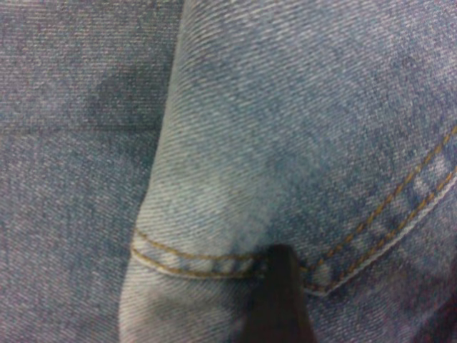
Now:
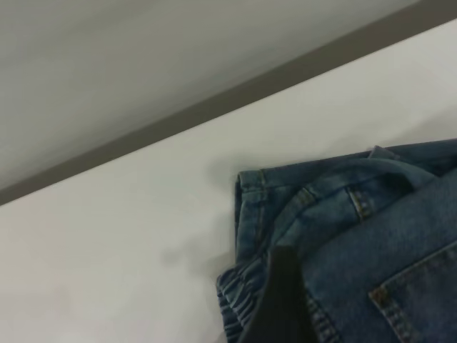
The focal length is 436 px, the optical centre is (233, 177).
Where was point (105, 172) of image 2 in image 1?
out of view
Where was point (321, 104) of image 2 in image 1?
out of view
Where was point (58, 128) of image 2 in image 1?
out of view
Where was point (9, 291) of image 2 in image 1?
out of view
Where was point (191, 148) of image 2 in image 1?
out of view
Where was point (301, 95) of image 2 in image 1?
out of view
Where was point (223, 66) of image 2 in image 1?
out of view
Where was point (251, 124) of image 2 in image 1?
out of view
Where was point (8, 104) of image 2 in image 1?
out of view
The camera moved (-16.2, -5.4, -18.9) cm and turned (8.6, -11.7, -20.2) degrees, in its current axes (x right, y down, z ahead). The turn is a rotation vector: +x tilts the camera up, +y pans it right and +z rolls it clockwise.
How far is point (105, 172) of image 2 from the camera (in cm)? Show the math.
Match in image 1: out of view, so can't triangulate
Estimated depth ≈ 37.7 cm
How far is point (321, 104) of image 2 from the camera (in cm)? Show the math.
Match in image 1: out of view, so can't triangulate
Estimated depth ≈ 36.7 cm
